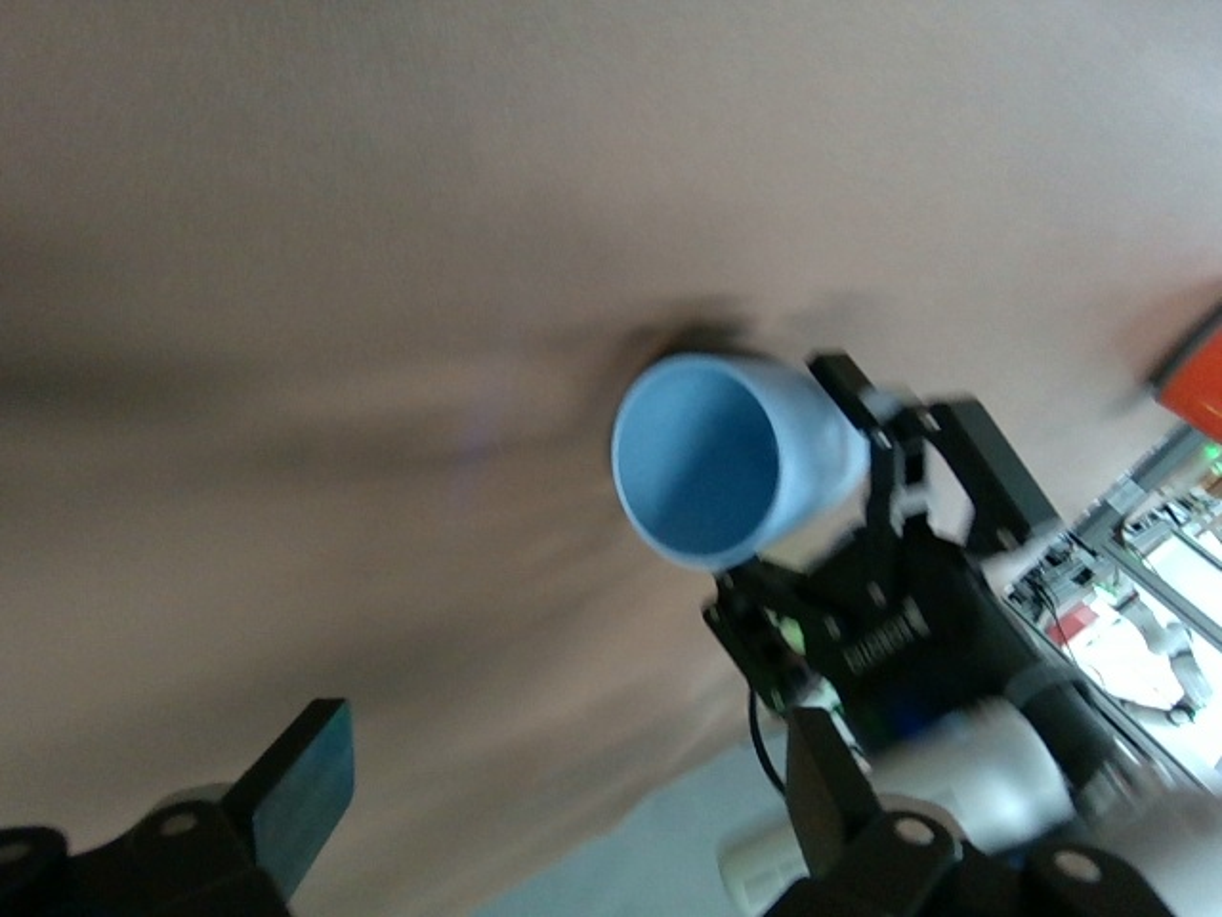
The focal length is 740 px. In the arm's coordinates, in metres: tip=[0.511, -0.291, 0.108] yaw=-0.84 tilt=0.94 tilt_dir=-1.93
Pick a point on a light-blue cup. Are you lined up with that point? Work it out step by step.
Light-blue cup: pixel (732, 447)
Where the gripper would land, going straight down: (367, 413)
Offset right in the image: about 0.139 m
Offset up in the image: about -0.087 m
Image right, in the arm's axes = (cos(yaw), sin(yaw)) = (cos(-0.84), sin(-0.84)) = (0.667, -0.745)
Image up, in the arm's axes = (-sin(yaw), cos(yaw)) = (0.745, 0.667)
Move = offset right * image right + offset up * image up = 0.139 * (0.667, -0.745) + (-0.087) * (0.745, 0.667) = (0.028, -0.162) m
Goal = tip + move = (0.511, -0.291) + (0.028, -0.162) = (0.539, -0.453) m
Distance to move = sqrt(0.028^2 + (-0.162)^2) = 0.164 m
Lined up (within 0.02 m)? 0.164 >= 0.02, so no
